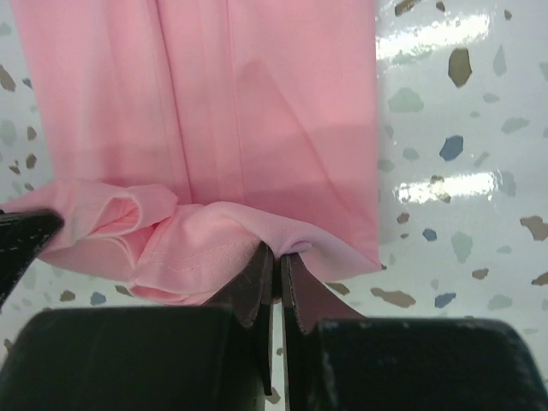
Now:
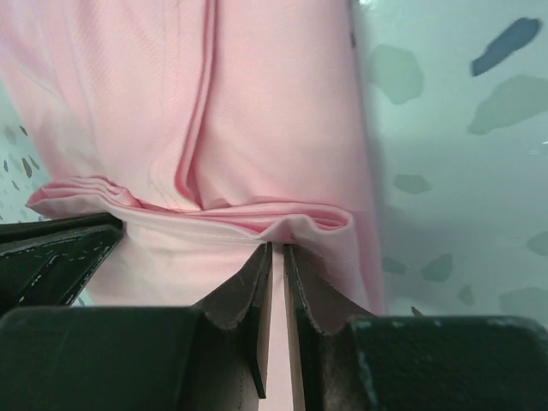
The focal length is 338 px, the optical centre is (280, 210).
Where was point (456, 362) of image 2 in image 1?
on the gripper
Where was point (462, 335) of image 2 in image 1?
on the gripper
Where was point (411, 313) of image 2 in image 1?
on the gripper
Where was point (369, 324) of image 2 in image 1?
on the gripper
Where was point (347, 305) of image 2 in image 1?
on the gripper
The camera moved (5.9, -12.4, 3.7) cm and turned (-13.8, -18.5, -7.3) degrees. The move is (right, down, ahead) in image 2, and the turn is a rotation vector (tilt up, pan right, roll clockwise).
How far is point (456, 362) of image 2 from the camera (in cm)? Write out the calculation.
Same point in image 1: it moves with the camera, so can't triangulate
Depth by eye ≈ 3.0 cm
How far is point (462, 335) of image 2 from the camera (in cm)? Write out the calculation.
Same point in image 1: it moves with the camera, so can't triangulate
Depth by eye ≈ 3.2 cm
